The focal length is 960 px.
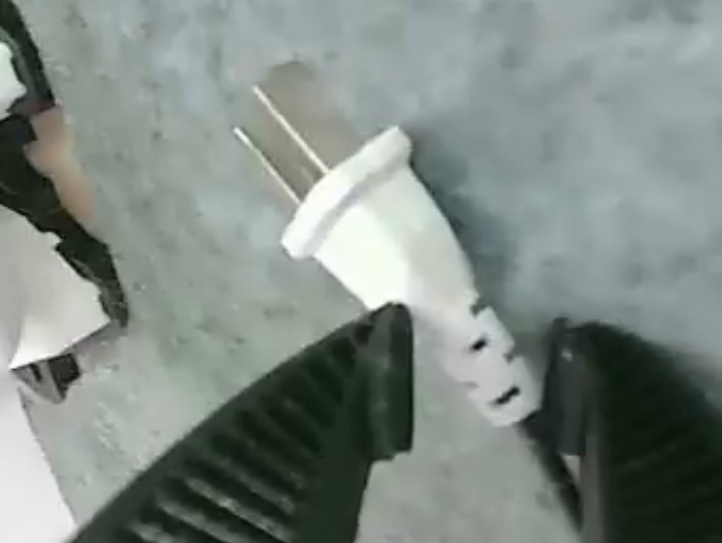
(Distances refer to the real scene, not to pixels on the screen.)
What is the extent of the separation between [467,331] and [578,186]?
30 mm

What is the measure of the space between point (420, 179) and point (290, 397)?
3.3 centimetres

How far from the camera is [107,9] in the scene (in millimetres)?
157

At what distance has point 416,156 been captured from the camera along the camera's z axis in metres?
0.12

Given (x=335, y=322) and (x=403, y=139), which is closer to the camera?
(x=403, y=139)

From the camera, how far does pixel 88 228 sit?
0.21 meters

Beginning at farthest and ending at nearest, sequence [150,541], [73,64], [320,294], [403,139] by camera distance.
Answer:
[73,64], [320,294], [403,139], [150,541]

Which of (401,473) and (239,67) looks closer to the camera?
(239,67)

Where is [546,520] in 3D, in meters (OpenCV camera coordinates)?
(0.027, 0.036, 0.142)

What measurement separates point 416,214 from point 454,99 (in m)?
0.02

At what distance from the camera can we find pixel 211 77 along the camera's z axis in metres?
0.15

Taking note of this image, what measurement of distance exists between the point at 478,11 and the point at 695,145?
0.092ft

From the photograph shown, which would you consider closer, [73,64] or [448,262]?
[448,262]

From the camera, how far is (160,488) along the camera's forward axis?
9.8cm

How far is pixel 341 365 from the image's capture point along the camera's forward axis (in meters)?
0.12

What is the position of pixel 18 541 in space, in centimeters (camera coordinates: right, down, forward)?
(-11.0, 8.7, 34.2)

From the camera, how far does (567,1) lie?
0.303 feet

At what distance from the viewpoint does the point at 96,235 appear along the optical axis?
0.21 meters

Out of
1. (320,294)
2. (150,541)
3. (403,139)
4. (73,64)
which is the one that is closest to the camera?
(150,541)

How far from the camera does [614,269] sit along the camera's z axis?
107 millimetres

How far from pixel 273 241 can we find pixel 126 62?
3.8 cm

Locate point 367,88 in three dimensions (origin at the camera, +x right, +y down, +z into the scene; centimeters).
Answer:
(0.1, -2.3, 12.1)

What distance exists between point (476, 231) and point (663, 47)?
40 mm
